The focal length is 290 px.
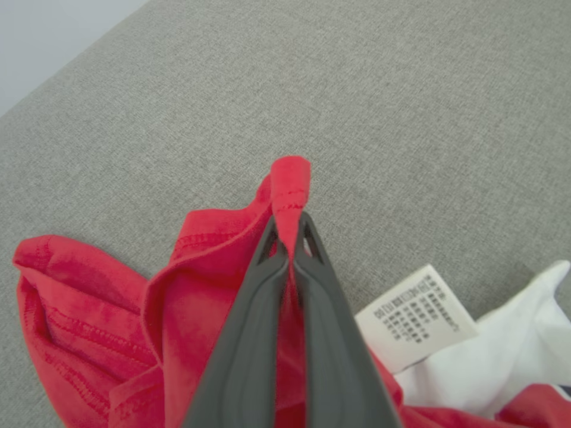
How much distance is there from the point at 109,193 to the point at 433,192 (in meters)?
0.179

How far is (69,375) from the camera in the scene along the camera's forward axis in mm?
116

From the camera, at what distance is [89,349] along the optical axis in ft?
0.394

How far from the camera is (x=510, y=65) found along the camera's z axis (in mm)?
175

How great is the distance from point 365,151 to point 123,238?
0.140m

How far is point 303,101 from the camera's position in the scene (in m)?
0.175

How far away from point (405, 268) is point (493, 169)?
0.245 feet

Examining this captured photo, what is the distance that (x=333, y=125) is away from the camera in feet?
0.545

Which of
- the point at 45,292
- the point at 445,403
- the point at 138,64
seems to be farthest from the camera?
the point at 138,64

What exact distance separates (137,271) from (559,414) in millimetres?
171

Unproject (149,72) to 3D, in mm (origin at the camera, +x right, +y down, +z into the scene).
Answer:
(-97, -102, 201)

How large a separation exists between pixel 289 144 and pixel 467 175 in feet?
0.315

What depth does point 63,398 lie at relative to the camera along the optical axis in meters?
0.114

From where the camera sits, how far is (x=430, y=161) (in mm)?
155

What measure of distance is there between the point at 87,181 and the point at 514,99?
26.0 centimetres

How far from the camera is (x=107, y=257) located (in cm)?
14.4

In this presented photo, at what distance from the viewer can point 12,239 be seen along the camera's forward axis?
0.163 meters

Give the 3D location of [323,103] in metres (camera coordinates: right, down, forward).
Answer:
(0.023, -0.067, 0.173)

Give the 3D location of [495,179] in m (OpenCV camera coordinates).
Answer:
(0.110, -0.018, 0.150)

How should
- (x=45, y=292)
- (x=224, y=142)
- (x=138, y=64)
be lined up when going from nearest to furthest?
(x=45, y=292) < (x=224, y=142) < (x=138, y=64)

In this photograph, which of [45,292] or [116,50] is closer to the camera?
[45,292]

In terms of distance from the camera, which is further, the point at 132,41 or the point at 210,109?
the point at 132,41

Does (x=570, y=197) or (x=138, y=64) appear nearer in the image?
(x=570, y=197)
